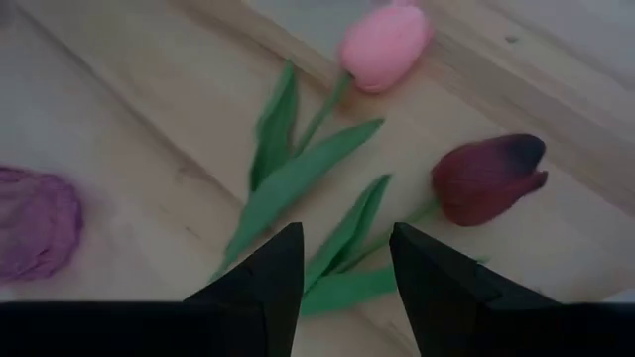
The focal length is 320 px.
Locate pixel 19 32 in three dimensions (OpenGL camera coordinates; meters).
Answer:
(-0.211, 0.103, -0.224)

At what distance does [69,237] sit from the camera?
0.612ft

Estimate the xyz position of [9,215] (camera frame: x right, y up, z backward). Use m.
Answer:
(-0.160, -0.018, -0.164)

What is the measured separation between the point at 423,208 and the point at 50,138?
0.23m

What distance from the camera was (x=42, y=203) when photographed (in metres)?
0.17

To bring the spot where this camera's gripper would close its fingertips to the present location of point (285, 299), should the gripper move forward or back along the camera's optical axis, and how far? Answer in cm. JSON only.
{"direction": "back", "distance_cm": 3.6}

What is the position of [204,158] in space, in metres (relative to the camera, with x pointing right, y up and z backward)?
(-0.066, 0.012, -0.184)

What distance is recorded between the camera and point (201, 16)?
0.646ft

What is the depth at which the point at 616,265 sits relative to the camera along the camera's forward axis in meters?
0.14

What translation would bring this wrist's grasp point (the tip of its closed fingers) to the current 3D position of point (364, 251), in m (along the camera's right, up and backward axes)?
(0.011, -0.017, -0.051)

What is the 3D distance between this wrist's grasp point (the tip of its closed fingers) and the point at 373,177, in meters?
0.06

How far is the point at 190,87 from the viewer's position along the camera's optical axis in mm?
192

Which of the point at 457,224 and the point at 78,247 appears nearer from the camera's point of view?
the point at 457,224

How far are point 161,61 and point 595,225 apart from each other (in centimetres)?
24.7

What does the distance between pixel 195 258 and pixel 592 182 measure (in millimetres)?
200

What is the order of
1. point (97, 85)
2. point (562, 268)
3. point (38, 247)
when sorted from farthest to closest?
point (97, 85) → point (38, 247) → point (562, 268)

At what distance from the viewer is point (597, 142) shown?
14.7 cm

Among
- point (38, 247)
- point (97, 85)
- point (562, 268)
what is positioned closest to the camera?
point (562, 268)

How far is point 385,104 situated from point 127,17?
6.99 inches

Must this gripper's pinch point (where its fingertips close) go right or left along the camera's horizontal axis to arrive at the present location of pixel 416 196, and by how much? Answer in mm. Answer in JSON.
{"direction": "right", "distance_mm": 37}

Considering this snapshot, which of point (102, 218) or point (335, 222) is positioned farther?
point (102, 218)

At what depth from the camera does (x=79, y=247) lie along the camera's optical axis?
19.2 cm

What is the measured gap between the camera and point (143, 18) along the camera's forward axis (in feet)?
0.67

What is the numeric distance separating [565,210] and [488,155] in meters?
0.05

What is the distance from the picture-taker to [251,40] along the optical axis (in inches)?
7.41

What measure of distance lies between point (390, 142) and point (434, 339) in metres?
0.11
